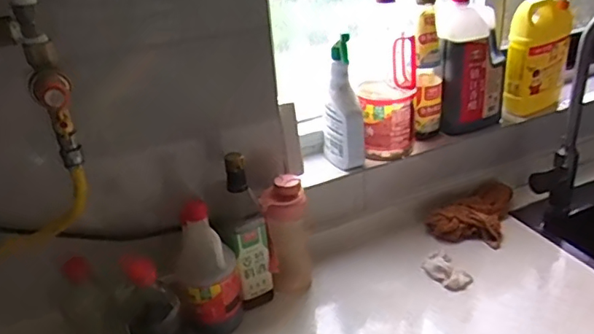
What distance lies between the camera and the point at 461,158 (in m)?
1.086

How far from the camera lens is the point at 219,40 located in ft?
2.722

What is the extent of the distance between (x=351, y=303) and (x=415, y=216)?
0.901 ft

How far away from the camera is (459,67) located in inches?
39.91

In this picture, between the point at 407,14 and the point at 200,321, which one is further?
the point at 407,14

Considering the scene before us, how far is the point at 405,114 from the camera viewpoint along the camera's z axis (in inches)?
38.65

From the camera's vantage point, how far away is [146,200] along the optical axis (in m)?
0.965

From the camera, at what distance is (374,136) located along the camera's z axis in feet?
3.251

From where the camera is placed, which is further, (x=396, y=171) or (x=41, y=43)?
(x=396, y=171)

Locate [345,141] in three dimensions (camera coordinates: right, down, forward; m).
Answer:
(0.086, -0.044, 0.961)

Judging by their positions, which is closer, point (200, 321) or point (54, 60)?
point (54, 60)

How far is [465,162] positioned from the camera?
1.089m

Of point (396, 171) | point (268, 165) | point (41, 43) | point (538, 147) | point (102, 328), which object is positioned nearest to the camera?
point (41, 43)

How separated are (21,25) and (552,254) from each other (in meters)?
0.906

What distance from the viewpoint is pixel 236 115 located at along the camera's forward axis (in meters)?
0.887

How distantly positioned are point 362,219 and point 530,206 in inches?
13.40

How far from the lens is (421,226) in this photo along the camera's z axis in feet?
3.447

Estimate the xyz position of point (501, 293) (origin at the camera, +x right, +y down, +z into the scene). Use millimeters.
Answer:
(328, 203, 872)

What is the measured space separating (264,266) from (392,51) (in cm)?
42.2

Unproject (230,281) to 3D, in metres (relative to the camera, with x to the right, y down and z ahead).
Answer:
(-0.096, 0.166, 0.801)

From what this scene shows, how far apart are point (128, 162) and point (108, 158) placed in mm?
33

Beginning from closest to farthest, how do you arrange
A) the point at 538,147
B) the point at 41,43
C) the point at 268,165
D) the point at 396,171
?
the point at 41,43 < the point at 268,165 < the point at 396,171 < the point at 538,147

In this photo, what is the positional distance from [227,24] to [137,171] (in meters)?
0.312
